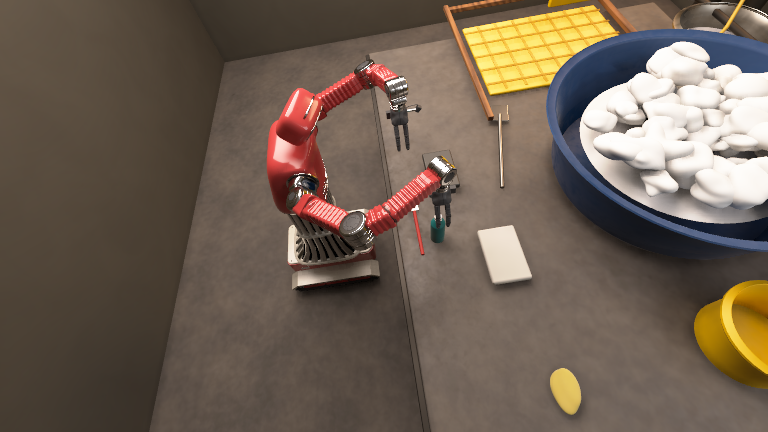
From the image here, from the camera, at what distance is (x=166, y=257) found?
2.24 metres

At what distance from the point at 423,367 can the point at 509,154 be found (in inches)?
42.03

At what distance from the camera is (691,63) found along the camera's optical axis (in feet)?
4.41

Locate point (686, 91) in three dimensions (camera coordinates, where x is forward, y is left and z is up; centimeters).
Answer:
(130.0, -115.8, 47.7)

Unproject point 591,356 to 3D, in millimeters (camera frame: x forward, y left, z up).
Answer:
(1180, -721, -488)

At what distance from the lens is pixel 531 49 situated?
6.619ft

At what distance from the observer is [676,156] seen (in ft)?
3.88

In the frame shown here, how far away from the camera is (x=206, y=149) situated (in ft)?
9.71

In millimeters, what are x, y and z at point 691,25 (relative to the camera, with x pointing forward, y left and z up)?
(1822, -1650, 1022)

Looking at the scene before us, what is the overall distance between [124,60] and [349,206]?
1696mm

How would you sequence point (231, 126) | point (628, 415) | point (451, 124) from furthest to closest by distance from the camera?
point (231, 126) > point (451, 124) > point (628, 415)

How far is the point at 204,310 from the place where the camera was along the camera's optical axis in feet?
7.22

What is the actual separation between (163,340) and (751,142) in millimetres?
2957

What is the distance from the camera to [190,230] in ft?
8.33

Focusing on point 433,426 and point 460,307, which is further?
point 460,307

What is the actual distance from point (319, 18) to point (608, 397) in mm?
3657

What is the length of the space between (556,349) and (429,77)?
5.168ft

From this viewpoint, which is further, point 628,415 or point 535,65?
point 535,65

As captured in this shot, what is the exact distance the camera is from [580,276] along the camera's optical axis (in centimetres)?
132.5

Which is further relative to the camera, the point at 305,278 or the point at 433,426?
the point at 305,278

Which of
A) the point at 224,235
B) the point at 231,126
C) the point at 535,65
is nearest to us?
the point at 535,65

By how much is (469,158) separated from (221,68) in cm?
305.5

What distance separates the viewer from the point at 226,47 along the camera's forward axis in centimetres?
348.4
